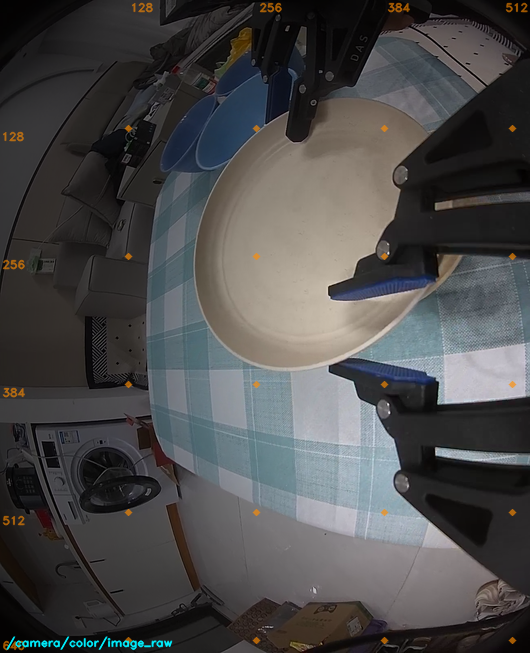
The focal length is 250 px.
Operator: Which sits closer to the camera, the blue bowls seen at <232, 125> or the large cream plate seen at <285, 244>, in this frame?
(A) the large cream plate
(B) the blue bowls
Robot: A
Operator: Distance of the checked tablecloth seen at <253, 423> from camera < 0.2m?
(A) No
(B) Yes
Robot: A
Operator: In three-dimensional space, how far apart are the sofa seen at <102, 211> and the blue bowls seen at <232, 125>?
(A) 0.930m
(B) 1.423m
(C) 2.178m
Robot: B
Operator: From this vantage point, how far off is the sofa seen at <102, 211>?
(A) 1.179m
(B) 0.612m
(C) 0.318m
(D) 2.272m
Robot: A
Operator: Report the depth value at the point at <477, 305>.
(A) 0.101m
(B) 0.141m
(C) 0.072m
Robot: B
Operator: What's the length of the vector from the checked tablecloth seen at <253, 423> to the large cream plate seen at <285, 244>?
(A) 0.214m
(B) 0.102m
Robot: A
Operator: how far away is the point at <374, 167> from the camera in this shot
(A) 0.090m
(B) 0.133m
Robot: B
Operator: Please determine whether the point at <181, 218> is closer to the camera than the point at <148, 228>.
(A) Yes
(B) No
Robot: A
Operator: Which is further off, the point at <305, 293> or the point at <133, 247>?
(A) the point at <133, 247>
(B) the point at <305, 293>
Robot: A
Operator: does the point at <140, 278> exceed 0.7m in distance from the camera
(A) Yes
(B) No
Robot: A
